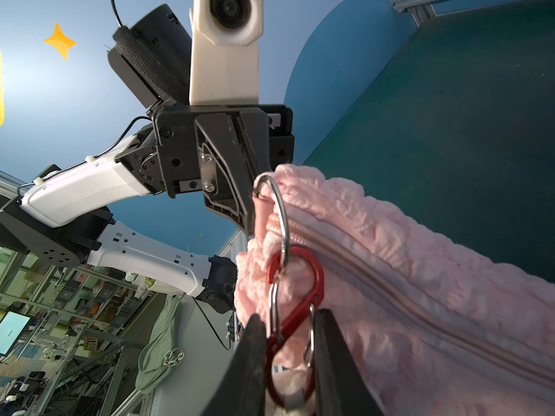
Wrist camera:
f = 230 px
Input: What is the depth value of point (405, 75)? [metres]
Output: Approx. 0.55 m.
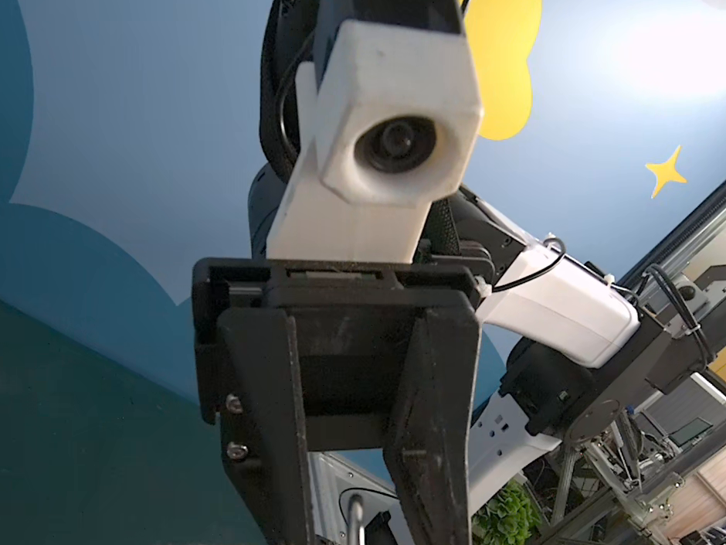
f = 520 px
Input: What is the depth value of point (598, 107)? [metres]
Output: Approx. 0.69 m.
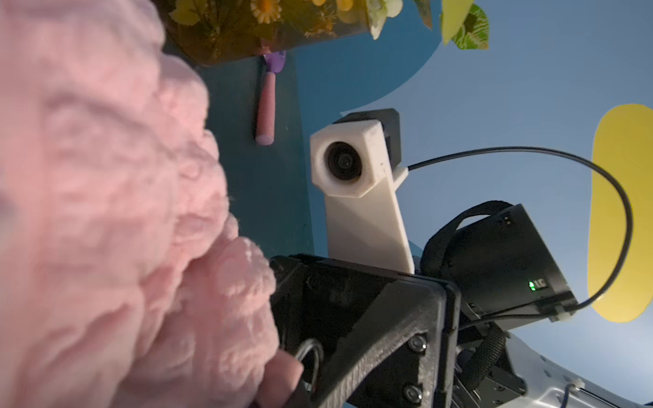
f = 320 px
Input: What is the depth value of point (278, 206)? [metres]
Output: Approx. 0.47 m.
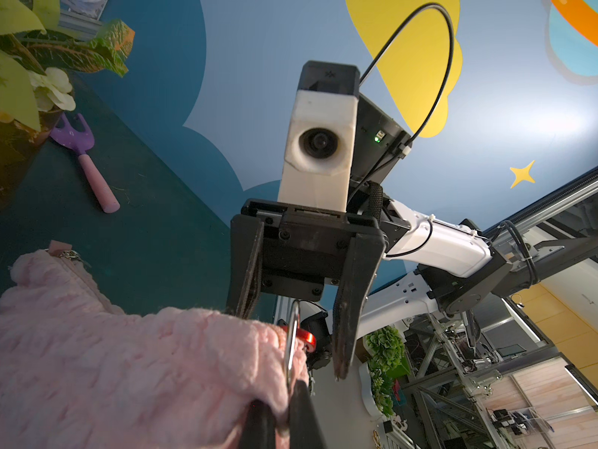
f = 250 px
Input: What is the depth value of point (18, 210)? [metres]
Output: Approx. 0.30 m.
